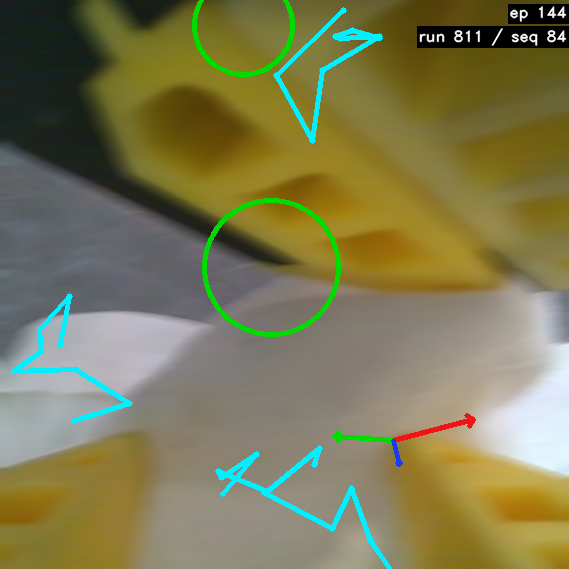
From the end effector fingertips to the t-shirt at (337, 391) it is 2.4 cm.
